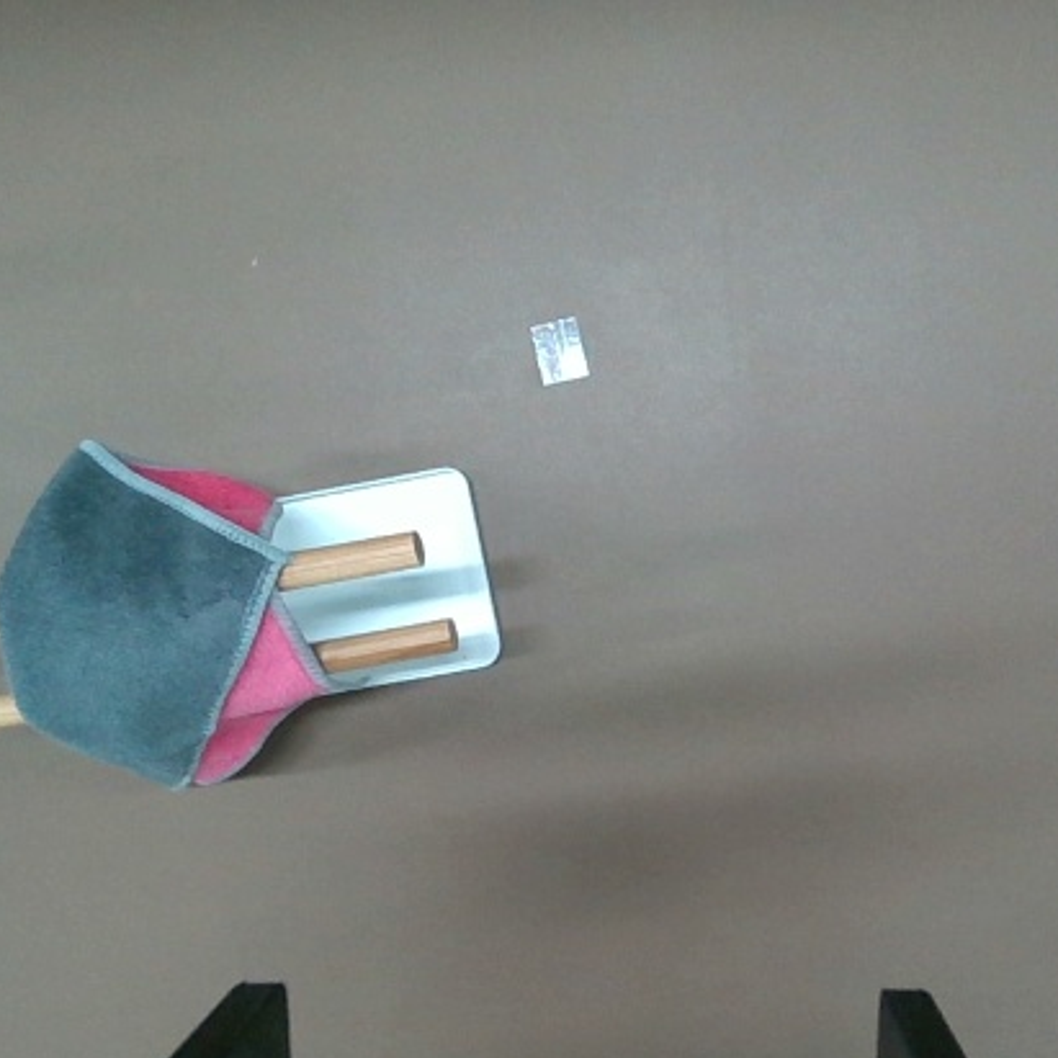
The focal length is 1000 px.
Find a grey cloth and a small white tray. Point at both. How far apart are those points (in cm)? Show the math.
Grey cloth: pixel (132, 593), depth ≈ 40.2 cm
Small white tray: pixel (428, 503), depth ≈ 51.9 cm
Gap across the image ≈ 10.7 cm
Depth gap = 51.9 − 40.2 = 11.7 cm
Total distance = √(gap across the image² + depth gap²) = √(10.7² + 11.7²) = 15.9 cm
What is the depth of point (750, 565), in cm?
52.6
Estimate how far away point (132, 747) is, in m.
0.430
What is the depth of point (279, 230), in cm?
50.7
